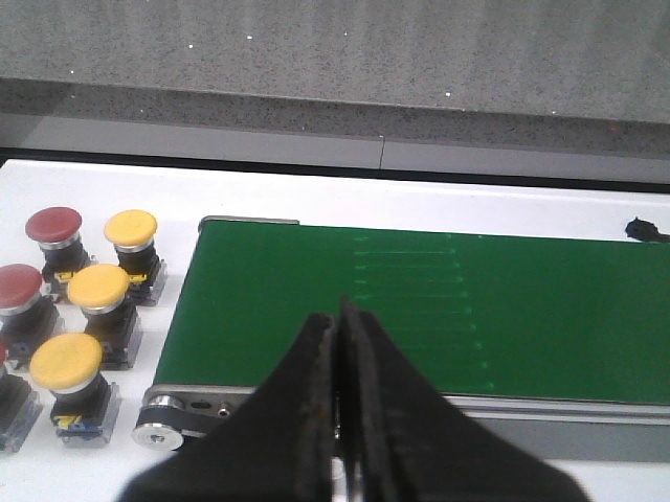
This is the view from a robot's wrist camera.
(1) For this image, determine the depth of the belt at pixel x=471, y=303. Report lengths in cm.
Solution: 37 cm
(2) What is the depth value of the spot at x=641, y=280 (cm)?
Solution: 40 cm
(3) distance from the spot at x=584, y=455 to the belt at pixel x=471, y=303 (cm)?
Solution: 13 cm
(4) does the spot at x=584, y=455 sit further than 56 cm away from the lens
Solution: No
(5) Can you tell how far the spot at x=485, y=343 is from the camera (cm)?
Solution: 34 cm
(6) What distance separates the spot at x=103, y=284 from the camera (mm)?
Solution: 351 mm
